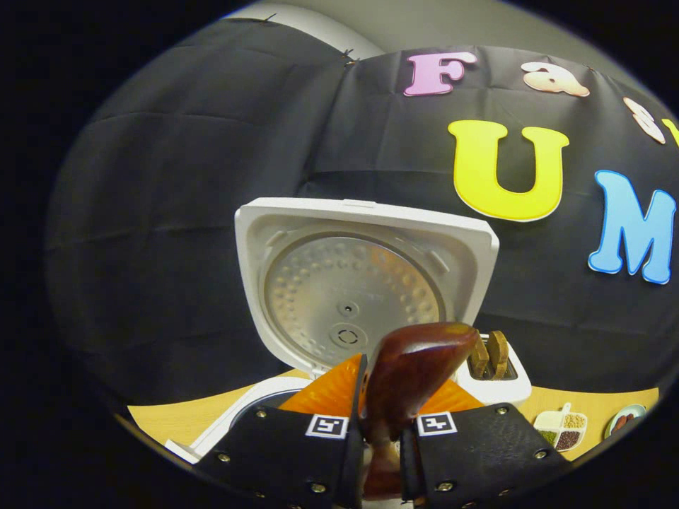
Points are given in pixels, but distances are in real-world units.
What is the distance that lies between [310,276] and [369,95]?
33.66 inches

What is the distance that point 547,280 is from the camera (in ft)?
1.203

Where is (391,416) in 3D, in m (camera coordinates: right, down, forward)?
(0.017, 0.071, 0.066)

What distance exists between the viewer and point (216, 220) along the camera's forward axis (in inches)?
32.55

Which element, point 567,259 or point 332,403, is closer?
point 332,403

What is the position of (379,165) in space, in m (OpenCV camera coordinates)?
(0.113, -0.313, 0.646)

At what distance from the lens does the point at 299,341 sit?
24.4 centimetres

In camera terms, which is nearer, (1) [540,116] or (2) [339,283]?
(2) [339,283]

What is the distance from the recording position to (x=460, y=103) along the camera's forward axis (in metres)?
0.470

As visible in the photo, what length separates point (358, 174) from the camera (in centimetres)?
68.8

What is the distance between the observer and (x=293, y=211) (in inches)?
6.92

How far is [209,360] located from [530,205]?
1271mm

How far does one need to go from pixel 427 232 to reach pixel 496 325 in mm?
489

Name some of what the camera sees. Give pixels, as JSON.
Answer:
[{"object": "toaster", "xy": [491, 367]}, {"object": "wooden spoon", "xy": [413, 375]}]

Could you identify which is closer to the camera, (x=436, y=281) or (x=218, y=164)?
(x=436, y=281)

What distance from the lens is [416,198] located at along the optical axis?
0.578 meters

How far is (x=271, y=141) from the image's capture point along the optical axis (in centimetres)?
83.0
